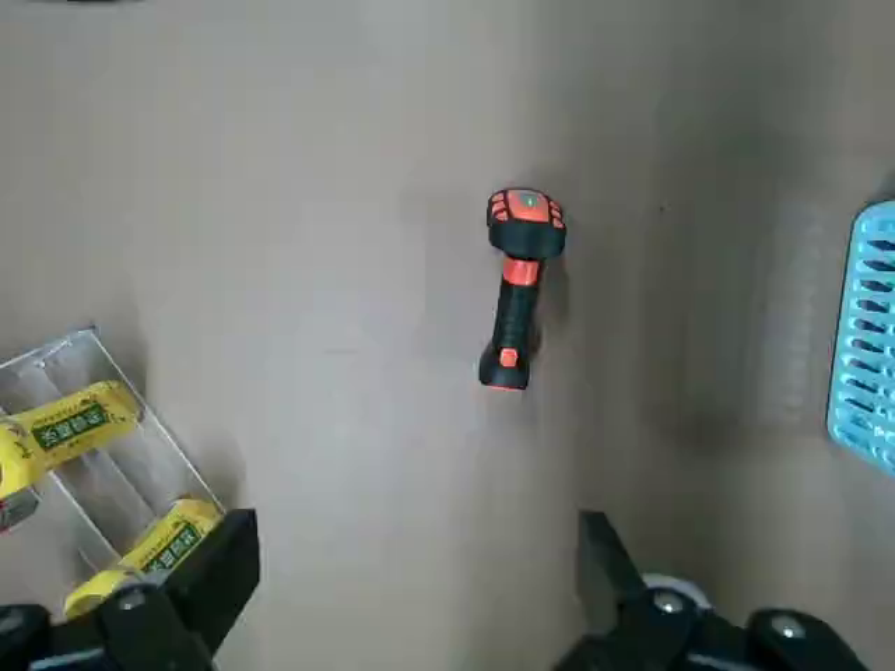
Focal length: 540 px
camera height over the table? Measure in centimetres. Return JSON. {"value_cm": 57.4}
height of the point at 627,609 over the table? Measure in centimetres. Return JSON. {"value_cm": 47.9}
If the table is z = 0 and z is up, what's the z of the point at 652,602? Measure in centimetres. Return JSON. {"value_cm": 47.8}
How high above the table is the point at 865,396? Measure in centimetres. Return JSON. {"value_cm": 5.2}
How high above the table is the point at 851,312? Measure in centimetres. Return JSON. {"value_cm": 2.1}
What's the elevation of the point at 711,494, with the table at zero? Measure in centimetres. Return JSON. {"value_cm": 0.0}
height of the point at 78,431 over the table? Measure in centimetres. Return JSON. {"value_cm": 8.8}
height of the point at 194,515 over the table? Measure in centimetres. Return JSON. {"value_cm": 4.0}
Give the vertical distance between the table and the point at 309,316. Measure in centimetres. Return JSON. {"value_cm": 0.0}
